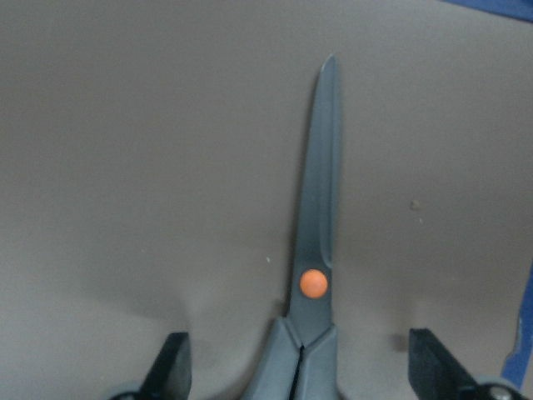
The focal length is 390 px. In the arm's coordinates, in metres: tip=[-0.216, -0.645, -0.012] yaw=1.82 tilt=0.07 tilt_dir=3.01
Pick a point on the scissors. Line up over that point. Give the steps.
Scissors: at (316, 241)
Where the gripper would land: (297, 340)
Error right in the picture ≈ 0.006 m
Error up in the picture ≈ 0.044 m
Picture right, in the arm's axes = (cos(yaw), sin(yaw)) = (cos(1.82), sin(1.82)) = (-0.247, 0.969)
Picture up, in the arm's axes = (-sin(yaw), cos(yaw)) = (-0.969, -0.247)
Move = error right · picture right + error up · picture up = 0.006 · (-0.247, 0.969) + 0.044 · (-0.969, -0.247) = (-0.044, -0.005) m
Goal = tip + move = (-0.216, -0.645) + (-0.044, -0.005) = (-0.260, -0.650) m
Length of the move = √((-0.044)² + (-0.005)²) = 0.044 m
Lined up before moving (within 0.02 m)? 0.044 ≥ 0.02, so no
